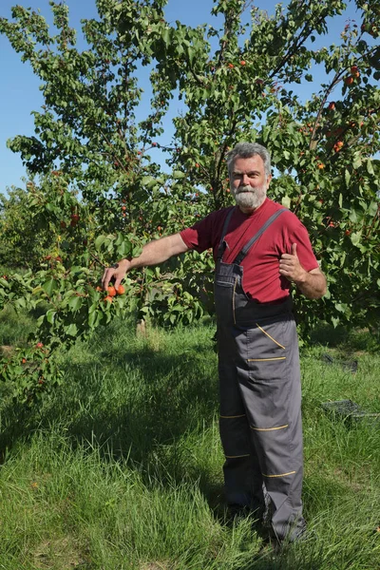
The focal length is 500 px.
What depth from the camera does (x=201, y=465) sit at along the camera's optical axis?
318 cm

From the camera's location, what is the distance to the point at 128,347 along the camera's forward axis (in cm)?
751

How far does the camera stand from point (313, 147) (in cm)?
389

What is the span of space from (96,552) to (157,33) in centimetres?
272

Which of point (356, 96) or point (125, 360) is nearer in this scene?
point (356, 96)

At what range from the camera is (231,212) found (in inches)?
102

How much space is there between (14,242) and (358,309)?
1393 centimetres

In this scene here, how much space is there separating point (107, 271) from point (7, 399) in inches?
119

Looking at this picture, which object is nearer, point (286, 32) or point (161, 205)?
point (161, 205)

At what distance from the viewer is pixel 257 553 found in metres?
2.40

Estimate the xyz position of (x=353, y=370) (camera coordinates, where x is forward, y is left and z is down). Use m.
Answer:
(6.04, -2.00, 1.05)

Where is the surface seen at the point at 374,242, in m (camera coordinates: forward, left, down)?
(2.62, -0.98, -0.22)

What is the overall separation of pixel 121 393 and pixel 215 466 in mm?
1539

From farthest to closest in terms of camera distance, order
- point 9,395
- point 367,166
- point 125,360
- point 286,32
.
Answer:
1. point 125,360
2. point 9,395
3. point 286,32
4. point 367,166

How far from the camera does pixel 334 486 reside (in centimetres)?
291

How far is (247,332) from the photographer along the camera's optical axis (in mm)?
2391

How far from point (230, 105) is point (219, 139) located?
10.3 inches

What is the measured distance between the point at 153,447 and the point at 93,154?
4180mm

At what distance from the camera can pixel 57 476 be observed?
2.96 metres

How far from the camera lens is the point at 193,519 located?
255cm

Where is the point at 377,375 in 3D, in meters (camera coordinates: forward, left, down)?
(5.65, -2.14, 1.04)

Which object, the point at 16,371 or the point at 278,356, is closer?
the point at 278,356

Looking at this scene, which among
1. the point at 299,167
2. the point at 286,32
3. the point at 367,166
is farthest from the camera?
the point at 286,32
